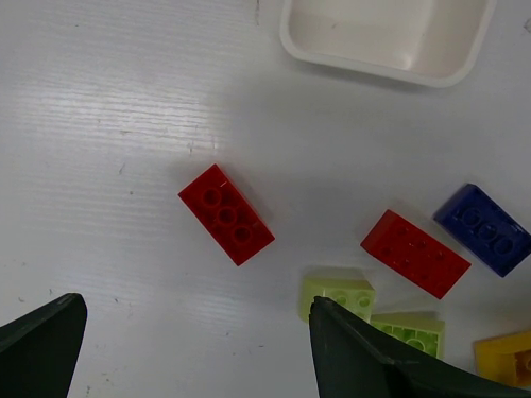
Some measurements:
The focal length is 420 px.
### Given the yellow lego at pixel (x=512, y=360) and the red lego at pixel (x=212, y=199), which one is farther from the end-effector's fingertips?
The yellow lego.

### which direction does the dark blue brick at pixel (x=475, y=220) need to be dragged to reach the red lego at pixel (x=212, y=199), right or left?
Left.

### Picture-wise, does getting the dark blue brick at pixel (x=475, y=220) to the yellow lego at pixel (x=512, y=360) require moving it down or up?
Down.

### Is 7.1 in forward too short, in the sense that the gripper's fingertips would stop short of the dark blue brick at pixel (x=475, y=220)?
No.

